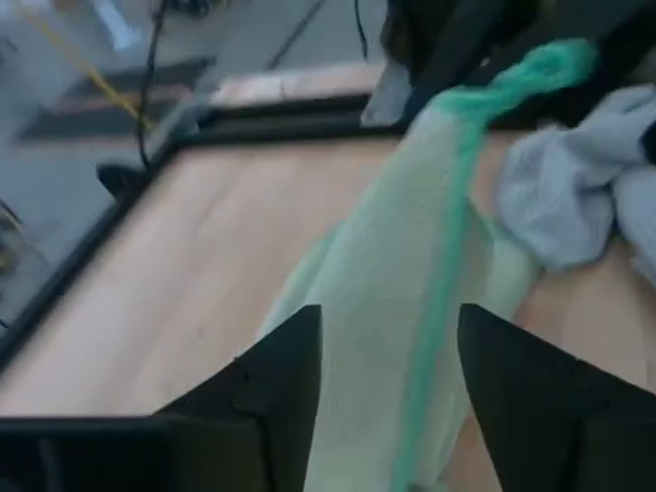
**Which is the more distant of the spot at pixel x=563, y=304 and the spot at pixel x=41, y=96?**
The spot at pixel x=41, y=96

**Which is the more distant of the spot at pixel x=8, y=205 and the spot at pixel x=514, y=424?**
The spot at pixel x=8, y=205

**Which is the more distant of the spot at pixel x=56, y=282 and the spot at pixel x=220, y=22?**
The spot at pixel x=220, y=22

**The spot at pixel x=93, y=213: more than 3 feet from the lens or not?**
Yes

